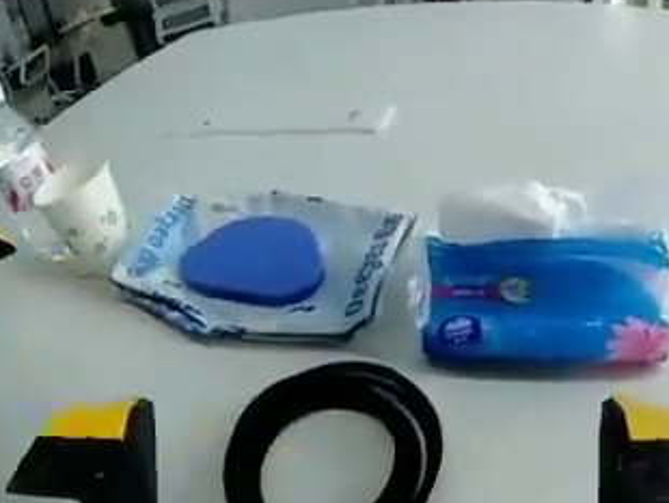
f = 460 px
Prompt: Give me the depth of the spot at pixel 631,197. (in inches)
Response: Depth: 12.5 inches.

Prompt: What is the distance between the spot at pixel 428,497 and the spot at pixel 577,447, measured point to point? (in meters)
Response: Estimated: 0.079 meters.

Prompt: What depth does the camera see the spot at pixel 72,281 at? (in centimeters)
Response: It's about 37.2 centimeters away.

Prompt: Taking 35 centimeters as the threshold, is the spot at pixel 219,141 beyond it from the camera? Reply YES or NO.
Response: YES.

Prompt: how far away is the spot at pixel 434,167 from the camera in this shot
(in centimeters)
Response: Roughly 40.0 centimeters.

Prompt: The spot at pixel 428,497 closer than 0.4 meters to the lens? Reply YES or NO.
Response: YES.

